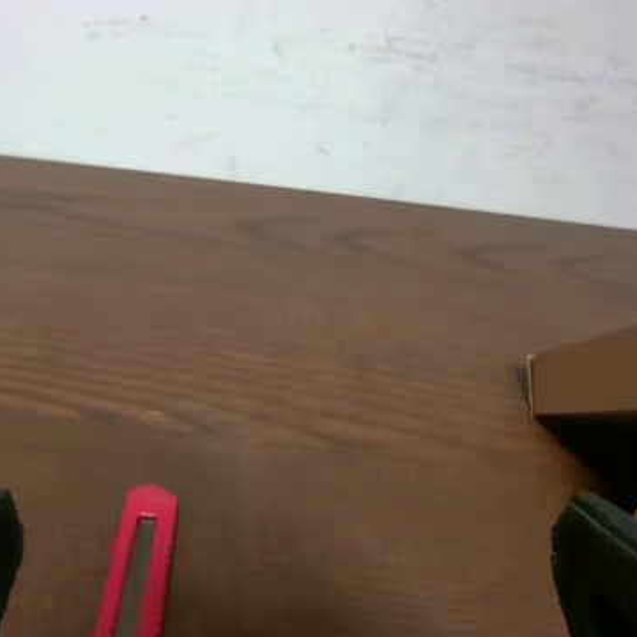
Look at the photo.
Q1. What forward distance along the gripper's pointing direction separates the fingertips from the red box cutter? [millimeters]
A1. That'd be 86 mm.

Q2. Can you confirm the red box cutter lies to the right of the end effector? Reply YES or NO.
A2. NO

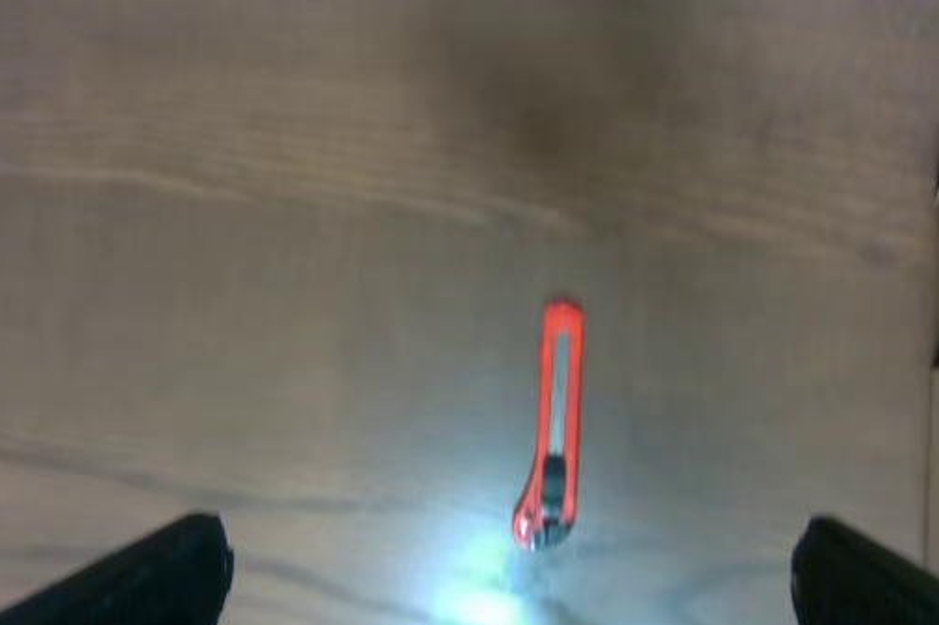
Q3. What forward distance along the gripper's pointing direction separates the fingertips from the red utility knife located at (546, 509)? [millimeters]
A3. That'd be 211 mm.

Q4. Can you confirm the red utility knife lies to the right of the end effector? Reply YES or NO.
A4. YES

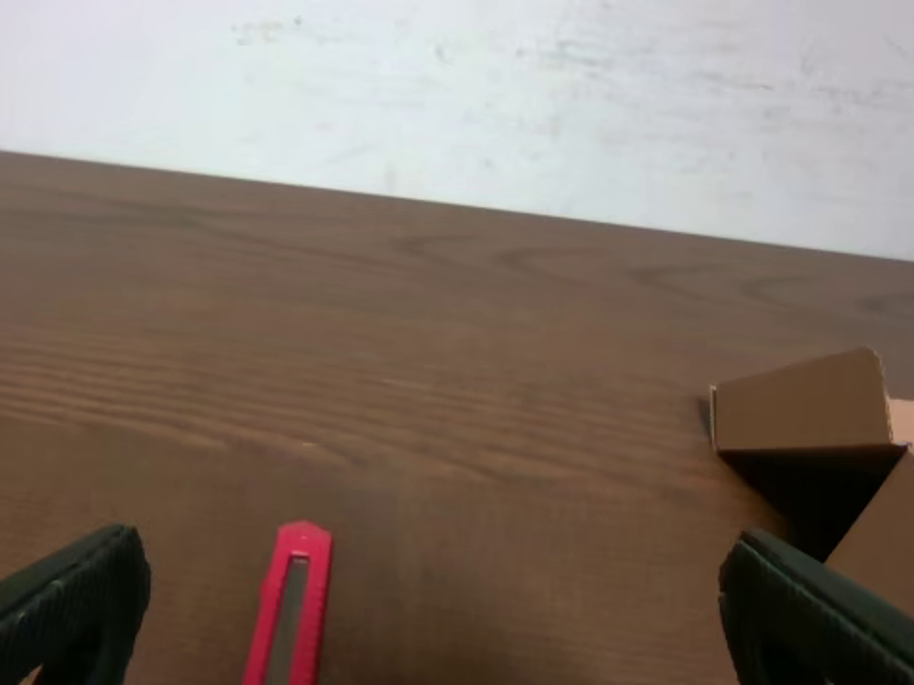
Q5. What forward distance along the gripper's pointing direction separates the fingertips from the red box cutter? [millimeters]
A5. That'd be 102 mm.

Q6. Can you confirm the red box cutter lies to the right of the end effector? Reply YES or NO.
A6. NO

